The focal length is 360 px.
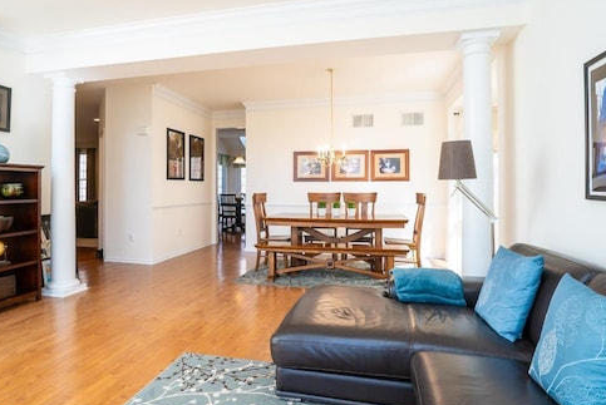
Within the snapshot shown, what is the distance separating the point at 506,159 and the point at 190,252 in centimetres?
512

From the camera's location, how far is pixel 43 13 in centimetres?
310

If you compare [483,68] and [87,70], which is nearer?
[483,68]

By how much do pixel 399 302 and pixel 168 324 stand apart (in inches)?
76.7

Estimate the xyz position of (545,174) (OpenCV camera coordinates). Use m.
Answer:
(1.64, -0.20, 2.55)

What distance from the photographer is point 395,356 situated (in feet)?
5.85

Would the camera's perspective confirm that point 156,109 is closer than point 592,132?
No

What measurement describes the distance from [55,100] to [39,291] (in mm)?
2059

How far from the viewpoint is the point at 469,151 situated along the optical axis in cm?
253

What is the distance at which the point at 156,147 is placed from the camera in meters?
5.48

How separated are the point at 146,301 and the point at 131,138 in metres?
2.91

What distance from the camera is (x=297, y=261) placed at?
17.1ft

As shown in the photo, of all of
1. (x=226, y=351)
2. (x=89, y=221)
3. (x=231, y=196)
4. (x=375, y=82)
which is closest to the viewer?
(x=226, y=351)

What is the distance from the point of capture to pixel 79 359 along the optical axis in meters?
2.43

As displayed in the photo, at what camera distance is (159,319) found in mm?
3209

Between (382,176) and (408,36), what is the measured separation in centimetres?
342

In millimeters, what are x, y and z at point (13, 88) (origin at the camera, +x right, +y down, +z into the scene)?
(-3033, -1197, 3592)

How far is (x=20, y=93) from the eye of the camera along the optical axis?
367 cm

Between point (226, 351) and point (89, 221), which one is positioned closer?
point (226, 351)

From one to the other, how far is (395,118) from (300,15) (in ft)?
11.4

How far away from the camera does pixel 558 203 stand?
2.38 meters

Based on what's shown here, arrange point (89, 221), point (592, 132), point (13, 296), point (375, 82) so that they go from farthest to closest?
point (89, 221) > point (375, 82) > point (13, 296) > point (592, 132)

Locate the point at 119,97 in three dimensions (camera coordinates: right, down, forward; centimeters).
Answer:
(-288, -166, 548)
